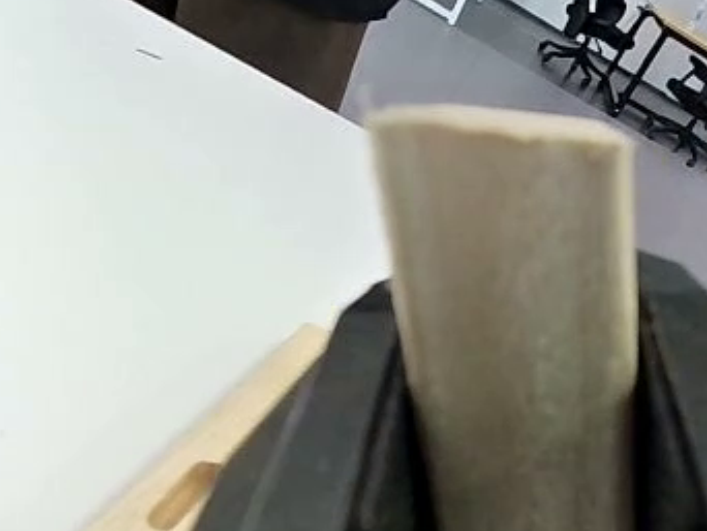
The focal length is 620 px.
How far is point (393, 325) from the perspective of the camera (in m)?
0.072

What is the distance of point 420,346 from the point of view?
63 mm

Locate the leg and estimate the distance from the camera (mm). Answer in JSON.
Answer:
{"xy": [505, 319], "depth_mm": 60}

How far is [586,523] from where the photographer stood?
6.5cm

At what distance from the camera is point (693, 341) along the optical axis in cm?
6.0

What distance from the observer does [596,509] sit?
0.064 m

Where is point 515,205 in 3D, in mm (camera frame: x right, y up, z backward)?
(15, 6, -56)

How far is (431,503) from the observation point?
0.236 ft

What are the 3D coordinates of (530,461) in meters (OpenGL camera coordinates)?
(0.018, -0.021, -0.064)

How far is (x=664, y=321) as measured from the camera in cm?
6.3

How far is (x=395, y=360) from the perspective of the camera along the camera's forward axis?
0.068 m
